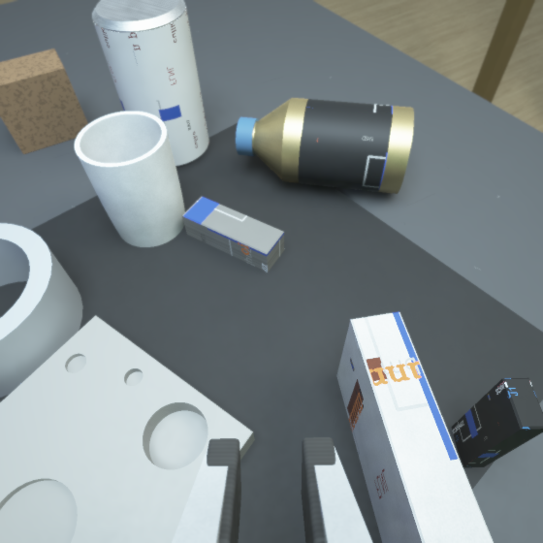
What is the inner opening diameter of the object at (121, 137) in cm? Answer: 5 cm.
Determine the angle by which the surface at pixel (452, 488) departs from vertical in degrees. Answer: 90 deg.
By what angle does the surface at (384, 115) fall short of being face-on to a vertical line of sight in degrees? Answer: 6 deg.
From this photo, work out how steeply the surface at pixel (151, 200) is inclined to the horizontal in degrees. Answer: 89 deg.
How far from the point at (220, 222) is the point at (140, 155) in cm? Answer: 8 cm.
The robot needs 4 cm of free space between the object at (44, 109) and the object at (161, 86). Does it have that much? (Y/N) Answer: Y.
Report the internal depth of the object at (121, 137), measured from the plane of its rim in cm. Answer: 7 cm.
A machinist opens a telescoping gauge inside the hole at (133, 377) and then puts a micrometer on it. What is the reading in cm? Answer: 1 cm.
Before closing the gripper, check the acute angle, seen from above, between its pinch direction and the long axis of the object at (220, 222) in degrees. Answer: 32 deg.
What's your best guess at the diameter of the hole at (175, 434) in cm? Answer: 3 cm.
